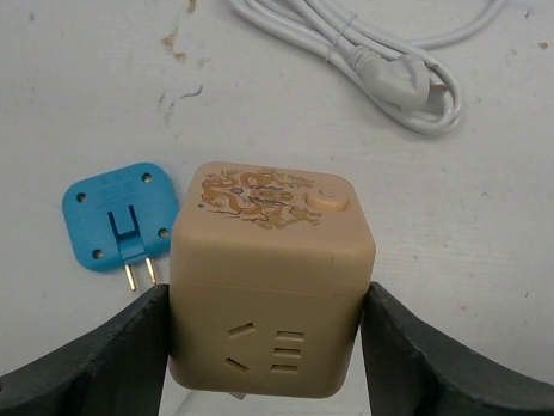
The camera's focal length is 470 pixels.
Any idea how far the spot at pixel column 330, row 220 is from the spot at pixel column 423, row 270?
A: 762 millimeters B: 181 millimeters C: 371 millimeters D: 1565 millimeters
B
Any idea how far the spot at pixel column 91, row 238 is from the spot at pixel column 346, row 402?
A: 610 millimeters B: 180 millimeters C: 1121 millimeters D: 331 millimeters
B
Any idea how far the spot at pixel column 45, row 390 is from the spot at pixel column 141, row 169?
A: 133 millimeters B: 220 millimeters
B
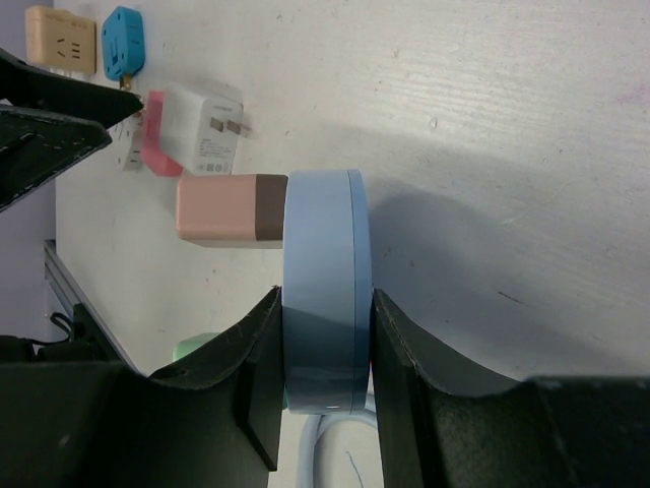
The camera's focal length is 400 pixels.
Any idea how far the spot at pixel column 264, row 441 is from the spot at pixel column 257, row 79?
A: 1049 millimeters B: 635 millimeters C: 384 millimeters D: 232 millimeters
D
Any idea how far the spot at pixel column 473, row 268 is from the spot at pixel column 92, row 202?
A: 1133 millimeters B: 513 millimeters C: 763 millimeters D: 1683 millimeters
B
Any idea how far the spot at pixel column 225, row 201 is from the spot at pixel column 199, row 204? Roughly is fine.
10 millimeters
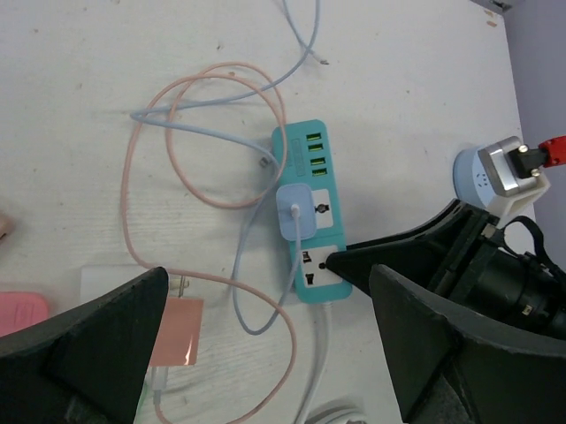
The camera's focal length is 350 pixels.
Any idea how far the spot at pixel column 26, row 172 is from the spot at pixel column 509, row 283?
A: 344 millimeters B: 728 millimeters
A
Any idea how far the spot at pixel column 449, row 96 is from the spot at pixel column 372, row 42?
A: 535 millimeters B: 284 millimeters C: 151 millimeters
C
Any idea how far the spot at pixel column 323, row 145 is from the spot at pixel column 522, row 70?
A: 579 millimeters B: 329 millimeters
A
